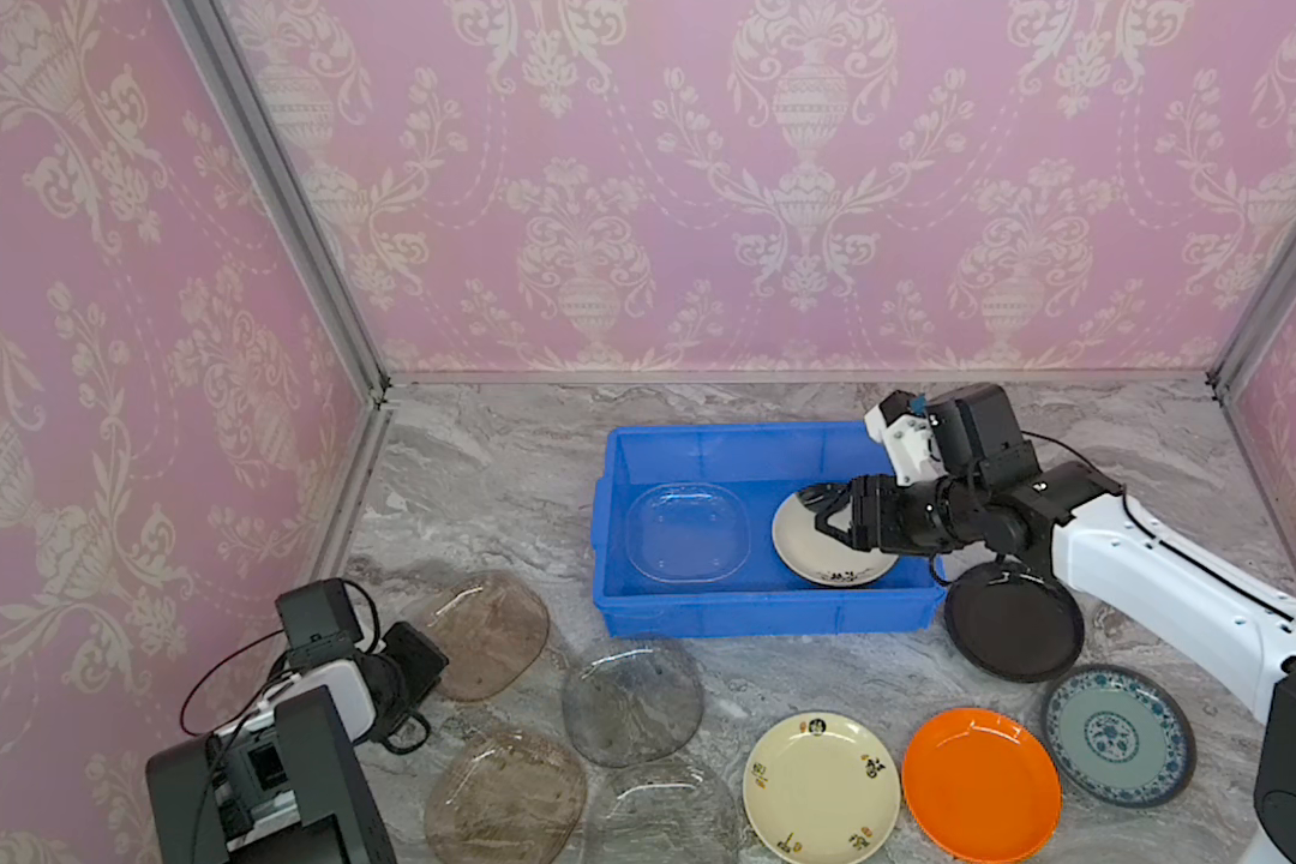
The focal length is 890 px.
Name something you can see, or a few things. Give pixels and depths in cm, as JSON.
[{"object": "blue floral patterned plate", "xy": [1117, 735], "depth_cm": 90.7}, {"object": "brown glass plate", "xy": [502, 808], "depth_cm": 87.0}, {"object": "cream plate with flowers", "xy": [821, 791], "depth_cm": 86.6}, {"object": "orange round plate", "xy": [982, 789], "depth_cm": 86.2}]
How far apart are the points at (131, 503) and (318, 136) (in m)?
0.455
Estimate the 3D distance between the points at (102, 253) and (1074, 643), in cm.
100.1
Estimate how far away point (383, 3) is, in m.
0.882
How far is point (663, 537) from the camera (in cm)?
104.5
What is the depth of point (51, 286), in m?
0.716
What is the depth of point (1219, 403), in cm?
125.2
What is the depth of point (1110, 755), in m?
0.893
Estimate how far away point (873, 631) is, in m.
0.990
